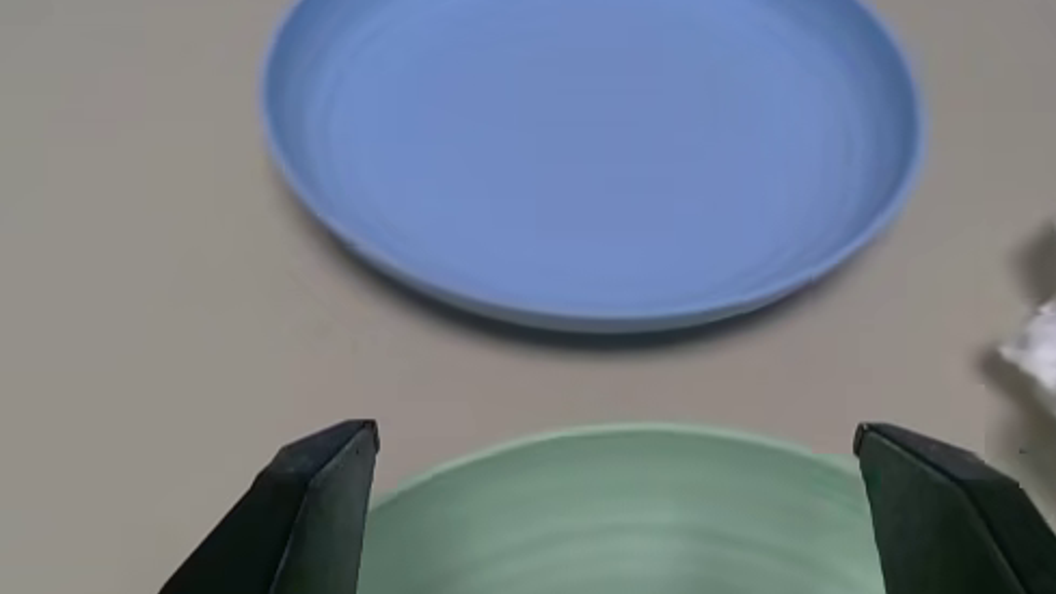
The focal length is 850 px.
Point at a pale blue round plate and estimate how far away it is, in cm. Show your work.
Pixel: (575, 117)
Edges: (266, 117), (921, 117)
Size in the image = 921 − 266 = 655 px
True size ≈ 18.4 cm
Distance from the camera = focal length × true size / size in the image = 850 × 18.4 / 655 = 23.9 cm
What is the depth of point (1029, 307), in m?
0.231
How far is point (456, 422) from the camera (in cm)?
20.3
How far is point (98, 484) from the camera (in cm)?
19.0
